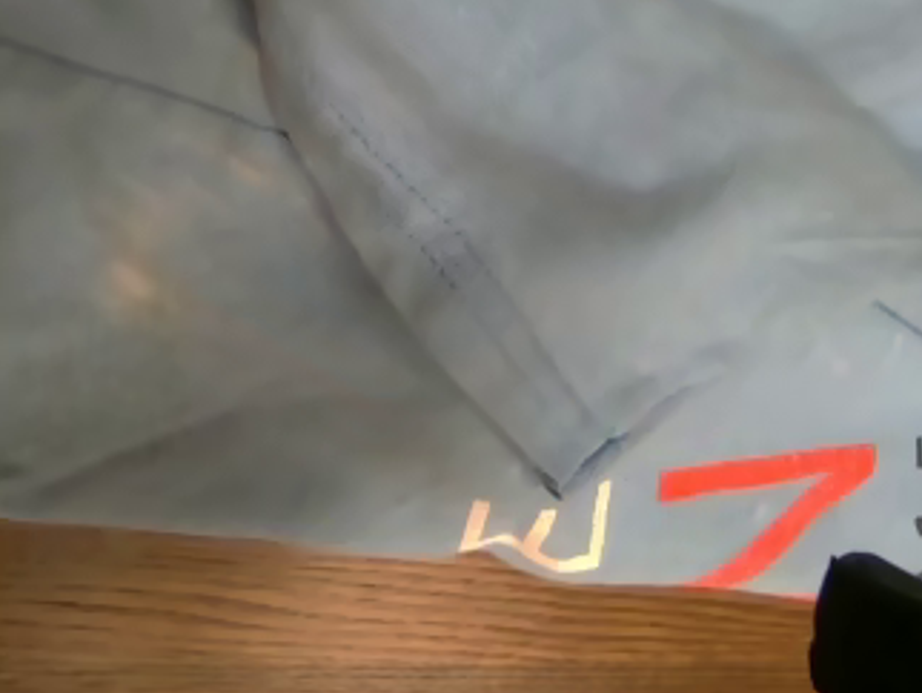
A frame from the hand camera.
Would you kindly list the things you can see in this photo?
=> I can see grey fabric with red and cream markings, a wood-grain surface and a black object at the corner.
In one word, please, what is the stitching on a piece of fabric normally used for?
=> Joining
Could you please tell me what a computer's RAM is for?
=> Temporarily storing data in use
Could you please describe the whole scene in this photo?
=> A piece of grey fabric with stitched seams and folds is spread over a brown wood-grain surface. Near its lower edge there are bold red and pale cream markings. A black object, probably part of the gripper, shows at the lower right corner.
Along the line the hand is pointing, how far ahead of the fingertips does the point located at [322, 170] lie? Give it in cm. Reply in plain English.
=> Along the tool axis, the point located at [322, 170] sits beyond the tool tip by 10.7cm.
